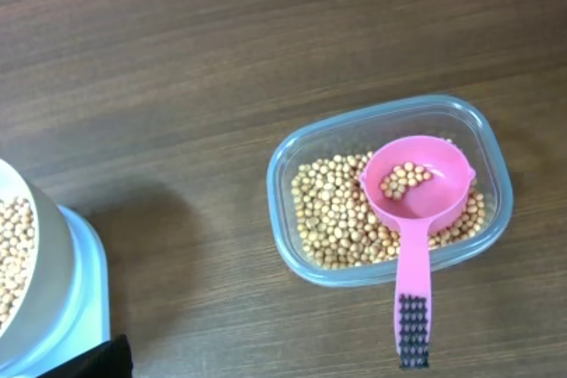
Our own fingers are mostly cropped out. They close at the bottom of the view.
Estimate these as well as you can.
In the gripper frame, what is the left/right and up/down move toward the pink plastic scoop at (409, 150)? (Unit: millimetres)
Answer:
right by 42 millimetres, then down by 37 millimetres
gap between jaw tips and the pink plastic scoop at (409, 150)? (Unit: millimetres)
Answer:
approx. 260 millimetres
